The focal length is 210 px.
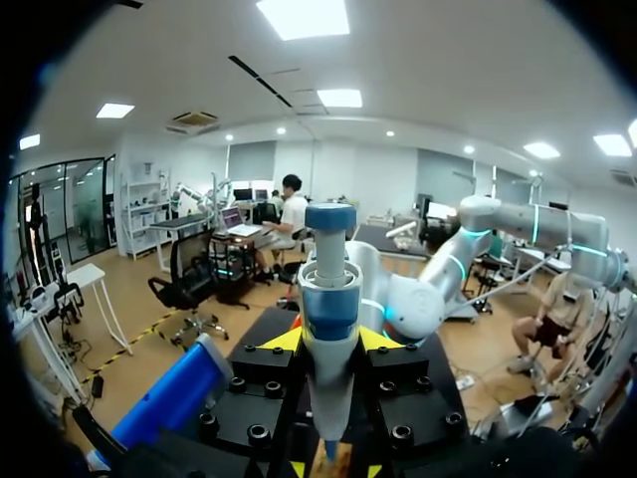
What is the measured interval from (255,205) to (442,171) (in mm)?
4885

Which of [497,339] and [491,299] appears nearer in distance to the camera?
[497,339]

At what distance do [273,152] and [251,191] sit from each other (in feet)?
4.096

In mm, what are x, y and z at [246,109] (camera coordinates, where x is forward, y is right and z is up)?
(2890, -1413, 2417)

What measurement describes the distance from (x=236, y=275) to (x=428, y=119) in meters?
3.851

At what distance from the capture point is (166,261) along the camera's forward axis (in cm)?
292.1

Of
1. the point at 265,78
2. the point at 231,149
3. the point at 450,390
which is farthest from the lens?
the point at 231,149

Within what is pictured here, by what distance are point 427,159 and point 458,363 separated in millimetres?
4870

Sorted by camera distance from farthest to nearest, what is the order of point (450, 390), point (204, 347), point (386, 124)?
point (386, 124) → point (450, 390) → point (204, 347)

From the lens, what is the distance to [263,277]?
107.28 inches

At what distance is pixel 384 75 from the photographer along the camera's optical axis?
1.753 m

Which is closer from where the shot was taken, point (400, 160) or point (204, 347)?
point (204, 347)

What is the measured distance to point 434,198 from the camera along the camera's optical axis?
192.58 inches

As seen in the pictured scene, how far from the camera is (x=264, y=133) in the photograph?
4.441 metres

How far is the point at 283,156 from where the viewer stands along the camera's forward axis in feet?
17.448

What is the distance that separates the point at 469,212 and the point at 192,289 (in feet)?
5.324

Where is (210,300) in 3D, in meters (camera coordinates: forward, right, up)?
(2.091, -1.332, -0.591)

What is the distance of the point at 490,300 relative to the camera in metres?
2.387

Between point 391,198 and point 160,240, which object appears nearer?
point 160,240

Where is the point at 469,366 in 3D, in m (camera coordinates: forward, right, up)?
(1.286, 1.200, -1.008)

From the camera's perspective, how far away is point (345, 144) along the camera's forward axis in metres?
4.848

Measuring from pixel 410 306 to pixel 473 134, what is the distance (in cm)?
424.4

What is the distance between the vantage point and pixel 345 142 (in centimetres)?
483.3
